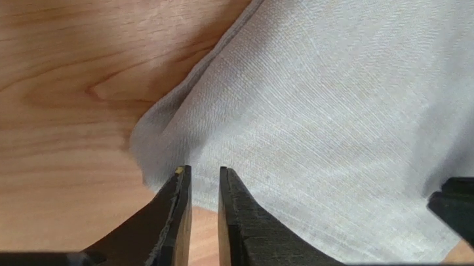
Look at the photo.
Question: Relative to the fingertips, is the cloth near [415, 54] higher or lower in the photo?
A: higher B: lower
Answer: A: higher

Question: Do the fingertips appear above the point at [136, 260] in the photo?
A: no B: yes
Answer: B: yes

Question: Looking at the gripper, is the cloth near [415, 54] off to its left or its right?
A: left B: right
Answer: B: right

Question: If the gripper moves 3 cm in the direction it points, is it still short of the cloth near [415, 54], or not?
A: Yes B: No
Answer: A: Yes

